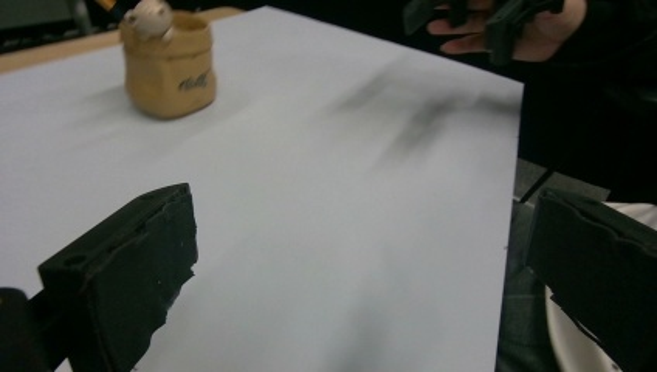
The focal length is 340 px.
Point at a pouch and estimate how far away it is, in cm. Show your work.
Location: (169, 65)
Edge pixels: (126, 70), (211, 62)
Size in the image = sqrt((211 - 126)^2 + (70 - 62)^2) = 85 px
Real size ≈ 7.4 cm
Depth = focal length * real size / size in the image = 340 * 7.4 / 85 = 29.6 cm
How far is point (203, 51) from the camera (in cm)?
30.9
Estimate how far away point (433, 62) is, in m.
0.557
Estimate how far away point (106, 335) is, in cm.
5.6
